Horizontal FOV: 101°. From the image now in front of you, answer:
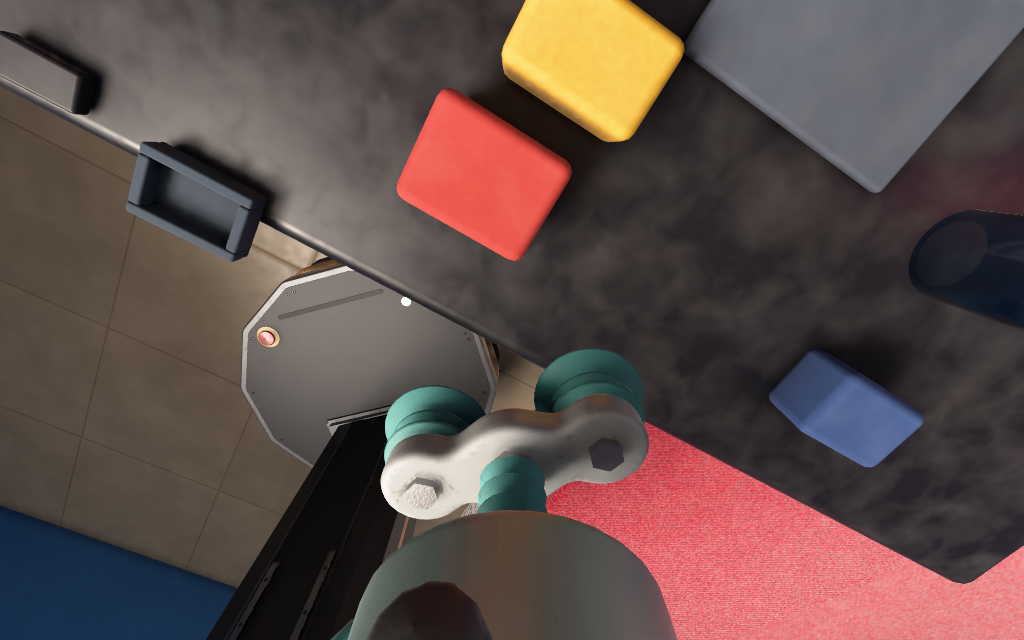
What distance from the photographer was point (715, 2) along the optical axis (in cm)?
26.0

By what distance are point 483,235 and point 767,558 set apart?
2.790ft

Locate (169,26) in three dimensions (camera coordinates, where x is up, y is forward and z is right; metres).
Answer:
(0.189, 0.272, -0.220)

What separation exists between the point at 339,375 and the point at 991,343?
3.175ft

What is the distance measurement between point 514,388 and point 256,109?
1015mm

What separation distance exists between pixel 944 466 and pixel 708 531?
41.4 centimetres

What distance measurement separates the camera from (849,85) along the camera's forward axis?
27.6 centimetres

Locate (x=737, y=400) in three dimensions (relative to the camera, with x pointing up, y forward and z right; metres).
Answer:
(-0.072, 0.378, 0.202)

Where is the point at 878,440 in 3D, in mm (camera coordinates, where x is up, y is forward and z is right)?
(-93, 328, 284)

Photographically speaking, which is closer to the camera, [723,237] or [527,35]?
[527,35]

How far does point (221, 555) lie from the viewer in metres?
1.478

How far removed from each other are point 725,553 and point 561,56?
2.805 feet

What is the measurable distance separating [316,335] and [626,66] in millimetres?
823

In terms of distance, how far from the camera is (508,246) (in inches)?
10.44

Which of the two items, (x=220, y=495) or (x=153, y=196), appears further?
(x=220, y=495)

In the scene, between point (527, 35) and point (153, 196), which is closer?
point (527, 35)

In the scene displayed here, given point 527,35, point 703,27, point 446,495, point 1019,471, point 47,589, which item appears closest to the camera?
point 446,495

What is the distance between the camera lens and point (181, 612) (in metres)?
1.404

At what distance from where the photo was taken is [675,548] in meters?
0.758

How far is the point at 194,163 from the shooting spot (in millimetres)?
292

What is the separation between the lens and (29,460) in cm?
132.1

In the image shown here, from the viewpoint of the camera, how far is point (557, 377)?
123 millimetres

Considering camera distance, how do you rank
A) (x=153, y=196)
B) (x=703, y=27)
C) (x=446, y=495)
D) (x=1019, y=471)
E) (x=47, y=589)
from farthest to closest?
(x=47, y=589), (x=1019, y=471), (x=153, y=196), (x=703, y=27), (x=446, y=495)
